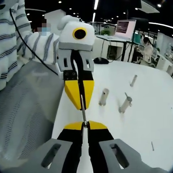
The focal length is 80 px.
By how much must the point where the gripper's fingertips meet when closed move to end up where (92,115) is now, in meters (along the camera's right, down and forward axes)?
(0.021, 0.026, 0.101)

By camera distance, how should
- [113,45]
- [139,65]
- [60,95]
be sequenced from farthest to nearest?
[113,45]
[139,65]
[60,95]

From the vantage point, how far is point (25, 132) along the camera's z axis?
0.123 m

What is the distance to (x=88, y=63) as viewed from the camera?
6.06 inches

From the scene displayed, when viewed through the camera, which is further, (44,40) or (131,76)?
(131,76)

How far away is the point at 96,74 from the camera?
40.1 centimetres

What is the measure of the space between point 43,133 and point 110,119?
0.209 meters

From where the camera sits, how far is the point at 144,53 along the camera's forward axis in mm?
1592

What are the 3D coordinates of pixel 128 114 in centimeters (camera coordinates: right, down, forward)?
(14.6, 9.6, 22.2)

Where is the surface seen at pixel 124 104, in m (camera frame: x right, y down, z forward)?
(0.116, 0.052, 0.207)

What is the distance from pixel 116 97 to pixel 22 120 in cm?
32.8

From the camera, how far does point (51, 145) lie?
1.74 inches

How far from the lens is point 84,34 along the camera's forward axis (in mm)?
122

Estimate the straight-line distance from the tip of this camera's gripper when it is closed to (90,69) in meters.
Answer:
0.099

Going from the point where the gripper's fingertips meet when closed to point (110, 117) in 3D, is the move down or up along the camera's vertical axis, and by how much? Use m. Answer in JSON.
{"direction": "down", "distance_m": 0.033}

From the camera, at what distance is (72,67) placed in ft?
0.447

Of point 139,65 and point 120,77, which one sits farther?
point 139,65

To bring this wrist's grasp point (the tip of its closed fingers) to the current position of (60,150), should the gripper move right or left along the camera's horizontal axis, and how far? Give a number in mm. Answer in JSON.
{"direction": "left", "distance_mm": 18}

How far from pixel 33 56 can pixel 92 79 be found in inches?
9.47

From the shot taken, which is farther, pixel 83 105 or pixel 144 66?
pixel 144 66

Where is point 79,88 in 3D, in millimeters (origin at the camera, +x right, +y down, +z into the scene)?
(-12, 4, 132)

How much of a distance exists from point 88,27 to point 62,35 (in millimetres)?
53

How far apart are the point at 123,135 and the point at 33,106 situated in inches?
11.02

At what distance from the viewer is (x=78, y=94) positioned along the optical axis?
118 millimetres

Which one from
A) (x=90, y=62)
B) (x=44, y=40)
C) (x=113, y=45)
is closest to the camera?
(x=90, y=62)

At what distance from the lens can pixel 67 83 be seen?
0.382 ft

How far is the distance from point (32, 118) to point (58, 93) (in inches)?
5.74
